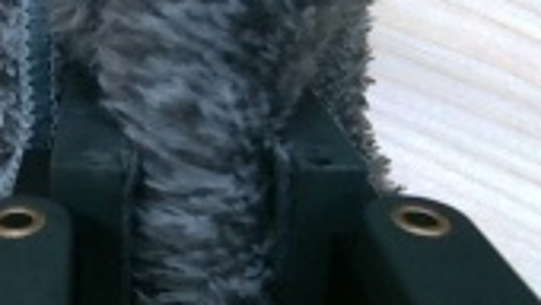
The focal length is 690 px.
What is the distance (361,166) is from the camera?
8.0 centimetres

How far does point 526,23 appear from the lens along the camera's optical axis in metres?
0.26

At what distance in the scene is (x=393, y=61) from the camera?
0.797ft

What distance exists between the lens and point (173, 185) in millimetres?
79

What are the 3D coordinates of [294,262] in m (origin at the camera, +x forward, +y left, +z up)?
(0.082, -0.002, -0.012)

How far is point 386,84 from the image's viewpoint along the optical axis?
0.24 m

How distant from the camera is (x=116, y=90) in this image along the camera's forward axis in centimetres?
7.8

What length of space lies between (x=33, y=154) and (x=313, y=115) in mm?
36

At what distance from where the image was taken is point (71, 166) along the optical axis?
72 mm

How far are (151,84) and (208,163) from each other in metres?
0.01

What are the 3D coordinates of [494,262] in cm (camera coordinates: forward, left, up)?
(7.2, -2.0, -1.0)

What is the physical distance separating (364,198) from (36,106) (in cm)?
4.1

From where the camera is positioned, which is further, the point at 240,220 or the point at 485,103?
the point at 485,103

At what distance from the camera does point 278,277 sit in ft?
0.27

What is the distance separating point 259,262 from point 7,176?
35 millimetres

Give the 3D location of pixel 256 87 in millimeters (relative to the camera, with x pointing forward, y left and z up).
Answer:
(80, 2, 7)

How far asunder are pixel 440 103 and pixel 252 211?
0.17 m

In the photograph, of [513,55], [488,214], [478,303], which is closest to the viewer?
[478,303]

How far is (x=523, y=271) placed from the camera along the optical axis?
224 mm

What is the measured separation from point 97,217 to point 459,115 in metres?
0.18

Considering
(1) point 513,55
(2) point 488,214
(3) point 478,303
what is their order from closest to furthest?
(3) point 478,303
(2) point 488,214
(1) point 513,55

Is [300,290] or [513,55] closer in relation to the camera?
[300,290]
